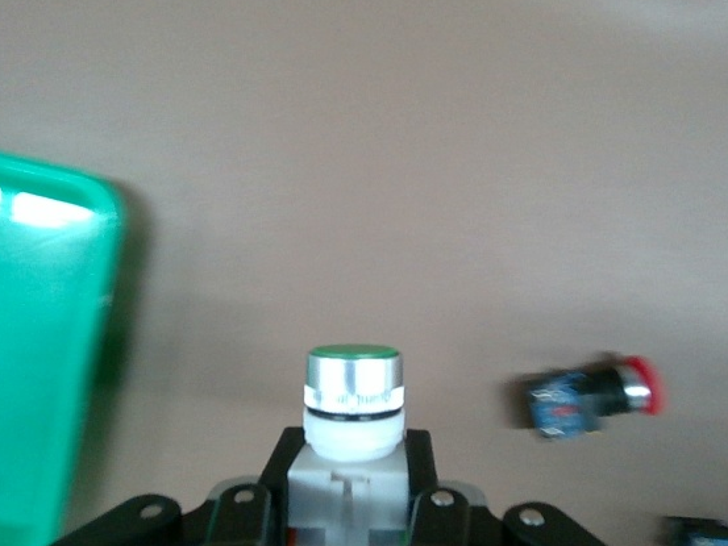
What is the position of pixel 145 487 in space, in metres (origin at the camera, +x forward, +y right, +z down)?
(0.331, -0.141, 0.139)

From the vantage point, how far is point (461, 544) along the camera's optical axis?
96mm

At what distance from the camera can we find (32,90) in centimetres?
32.7

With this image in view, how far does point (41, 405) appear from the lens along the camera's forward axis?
1.084 ft

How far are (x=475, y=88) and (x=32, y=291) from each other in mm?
308

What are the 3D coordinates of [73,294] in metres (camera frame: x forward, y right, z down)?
(0.328, -0.183, 0.013)

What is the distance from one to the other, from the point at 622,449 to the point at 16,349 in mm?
398

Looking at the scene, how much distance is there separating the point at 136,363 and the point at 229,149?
149mm

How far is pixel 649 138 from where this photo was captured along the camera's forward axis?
12.61 inches

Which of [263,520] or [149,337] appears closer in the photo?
[263,520]

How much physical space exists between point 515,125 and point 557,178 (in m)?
0.043

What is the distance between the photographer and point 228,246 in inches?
12.89

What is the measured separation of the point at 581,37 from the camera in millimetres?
319

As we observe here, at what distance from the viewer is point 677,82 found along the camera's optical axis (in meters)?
0.319

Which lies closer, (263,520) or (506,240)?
(263,520)

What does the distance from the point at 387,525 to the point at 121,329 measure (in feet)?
0.858

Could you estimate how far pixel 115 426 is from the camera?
0.331 m

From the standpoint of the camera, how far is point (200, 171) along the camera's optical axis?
0.327 m

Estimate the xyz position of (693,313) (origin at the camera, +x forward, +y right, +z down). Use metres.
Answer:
(0.323, 0.217, 0.027)

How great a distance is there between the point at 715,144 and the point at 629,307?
11.9cm
